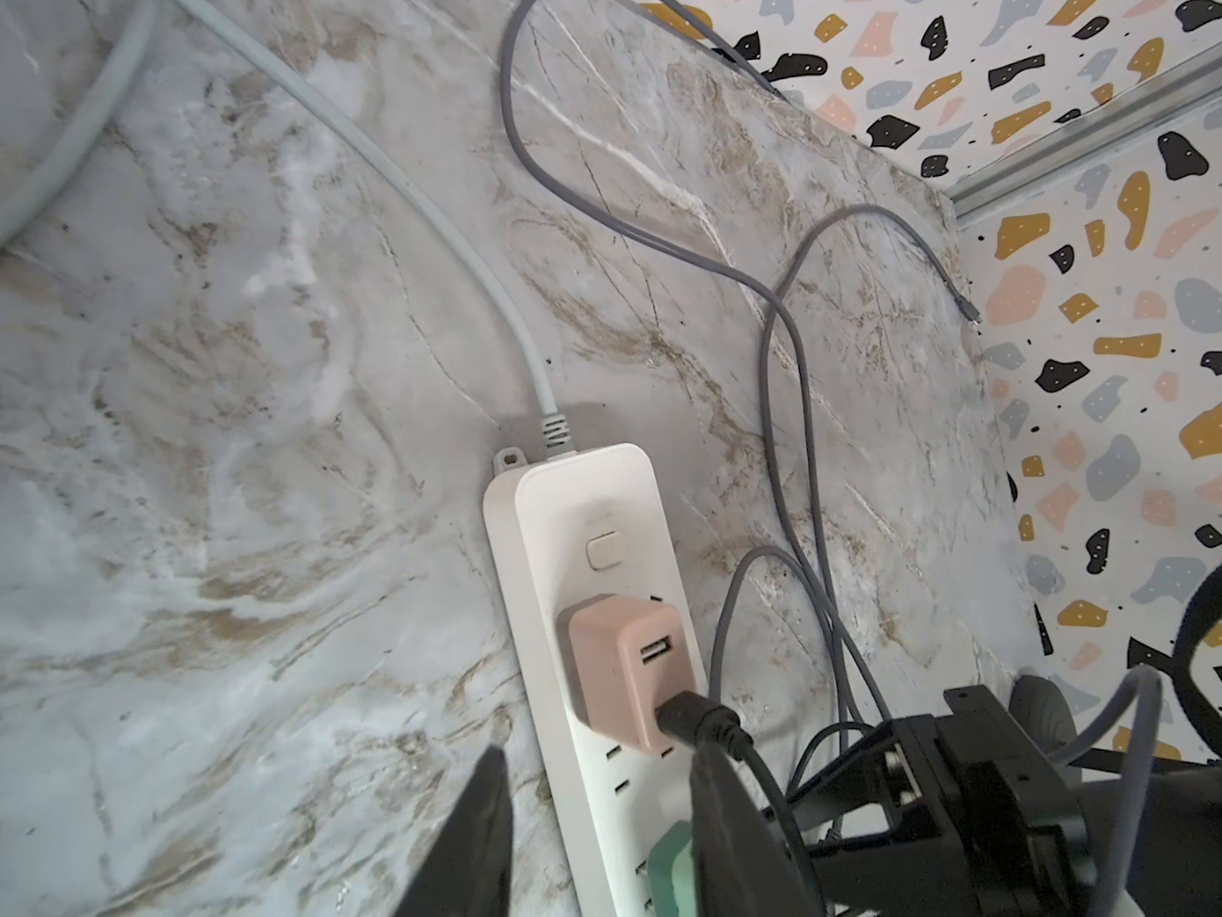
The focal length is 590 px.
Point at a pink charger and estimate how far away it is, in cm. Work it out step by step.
Pixel: (627, 670)
Endpoints: (579, 685), (690, 664)
Size in pixels = √((690 − 579)² + (685 − 664)²) = 113 px
True size ≈ 3.9 cm
Distance = focal length × true size / size in pixels = 590 × 3.9 / 113 = 20.4 cm
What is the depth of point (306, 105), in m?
0.23
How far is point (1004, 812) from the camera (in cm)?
15.1
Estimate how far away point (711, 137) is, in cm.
39.1
